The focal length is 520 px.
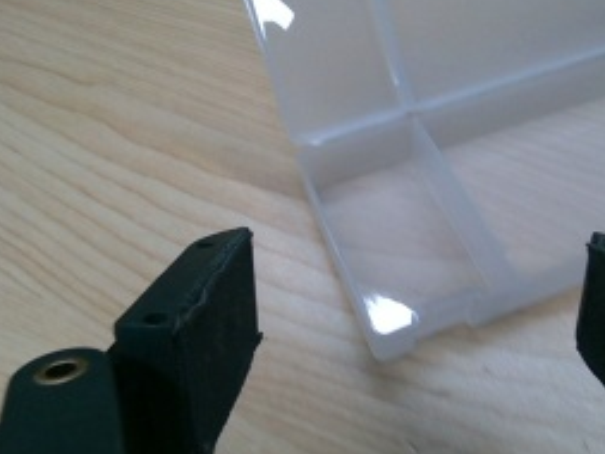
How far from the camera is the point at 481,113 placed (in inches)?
7.34

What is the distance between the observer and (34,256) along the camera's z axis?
0.190 m

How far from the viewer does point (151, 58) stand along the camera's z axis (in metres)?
0.244

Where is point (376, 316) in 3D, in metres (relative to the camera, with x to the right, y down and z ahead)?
(0.023, 0.027, 0.155)

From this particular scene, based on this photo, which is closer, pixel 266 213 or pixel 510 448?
pixel 510 448

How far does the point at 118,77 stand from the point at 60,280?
101 millimetres

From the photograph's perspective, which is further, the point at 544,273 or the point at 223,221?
the point at 223,221

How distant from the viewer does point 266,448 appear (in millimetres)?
139

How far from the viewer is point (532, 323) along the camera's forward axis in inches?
5.71

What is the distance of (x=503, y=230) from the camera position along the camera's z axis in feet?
0.541

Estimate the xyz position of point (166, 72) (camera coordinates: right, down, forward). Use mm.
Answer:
(-57, -66, 237)

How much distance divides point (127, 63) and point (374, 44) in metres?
0.124

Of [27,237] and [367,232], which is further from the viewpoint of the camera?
[27,237]

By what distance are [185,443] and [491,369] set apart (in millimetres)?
97

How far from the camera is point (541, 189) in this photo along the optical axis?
17.1cm

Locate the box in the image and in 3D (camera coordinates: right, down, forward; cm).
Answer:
(536, 115), at (9.0, -4.3, 19.0)

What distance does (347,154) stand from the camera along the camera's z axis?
7.11 inches

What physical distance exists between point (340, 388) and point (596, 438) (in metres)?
0.070
